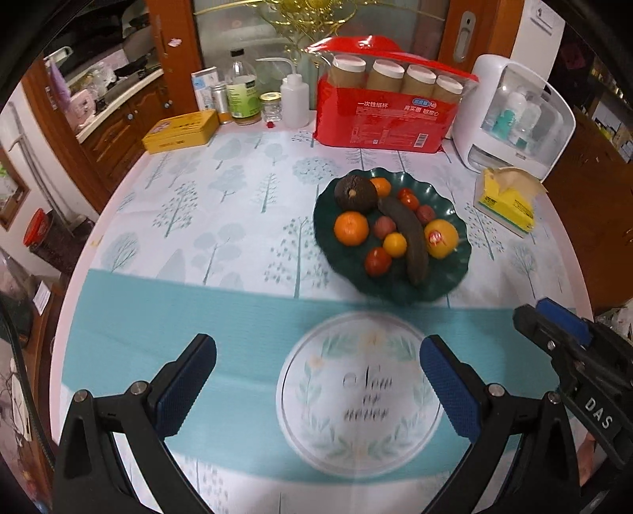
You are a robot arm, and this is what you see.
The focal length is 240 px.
Edge to edge, the small red tomato near (x=376, y=261) spans 35mm.
Comparing the yellow tissue box near (x=192, y=129) with the green plate near (x=445, y=273), the object at greater depth is the yellow tissue box.
The distance from the camera to the small red tomato near (x=376, y=261) is 294mm.
